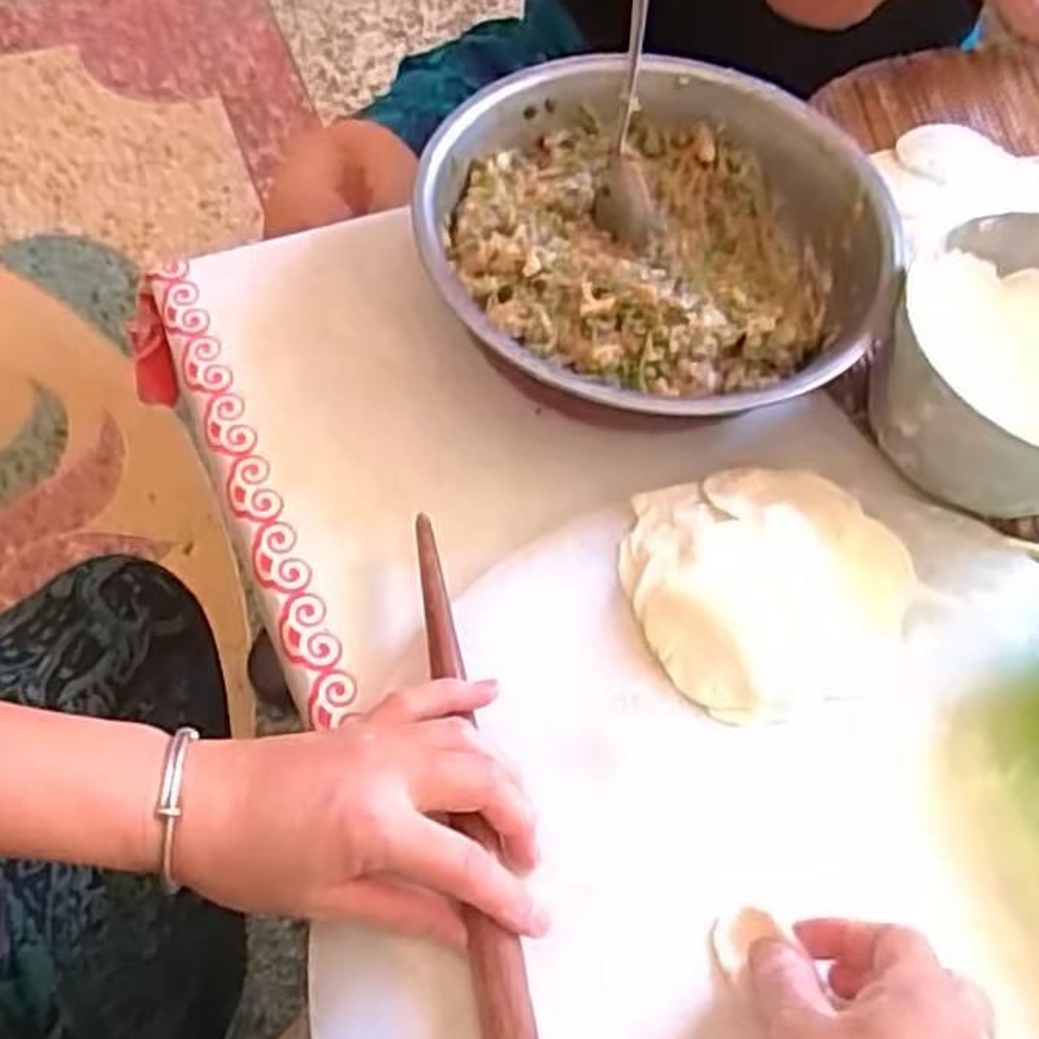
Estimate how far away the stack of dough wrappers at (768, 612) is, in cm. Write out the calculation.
Edge pixels: (620, 585), (918, 585)
Real size ≈ 13.9 cm
Size in the image = 918 - 620 = 298 px
Focal length ≈ 1020 px
Depth = focal length × real size / size in the image = 1020 × 13.9 / 298 = 47.6 cm
